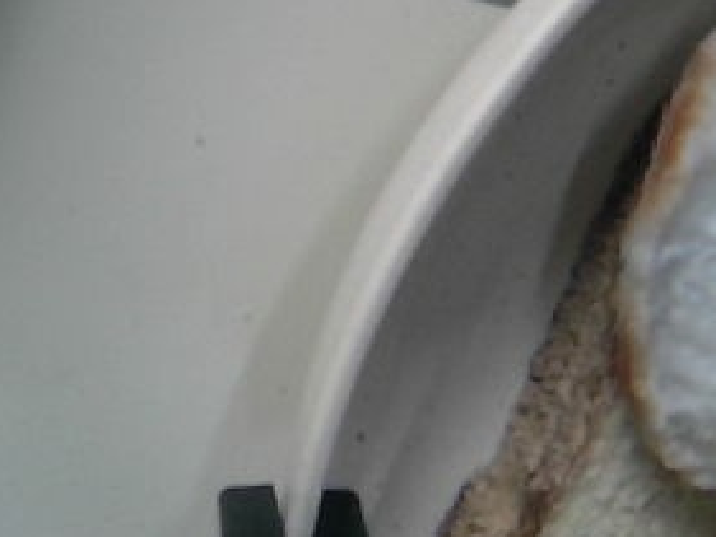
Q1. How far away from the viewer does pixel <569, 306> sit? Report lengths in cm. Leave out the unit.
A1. 18.0

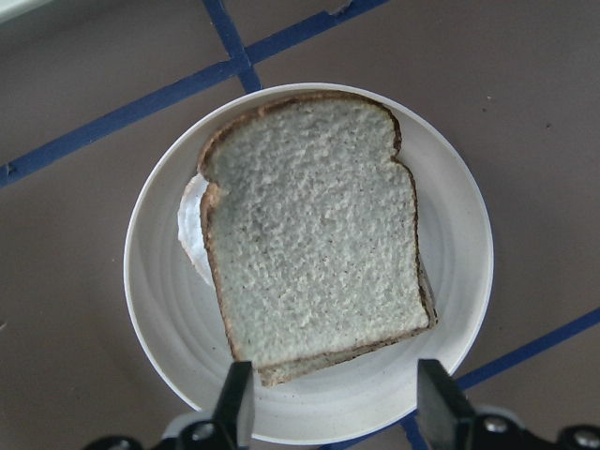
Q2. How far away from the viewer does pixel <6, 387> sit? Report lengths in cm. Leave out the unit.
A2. 25.0

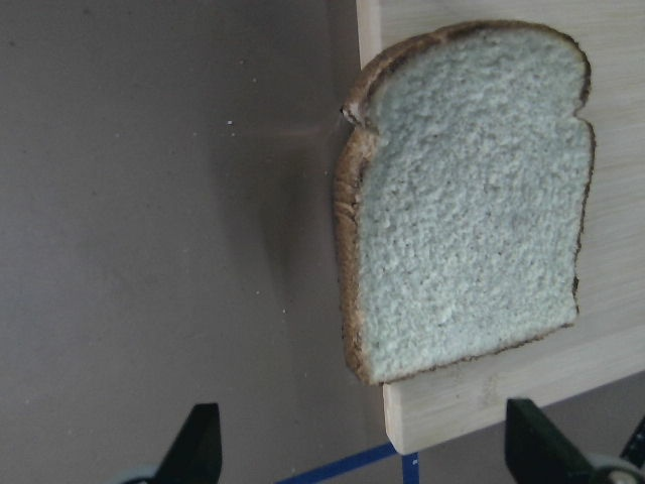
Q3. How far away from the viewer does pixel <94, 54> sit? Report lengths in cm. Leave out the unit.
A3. 14.9

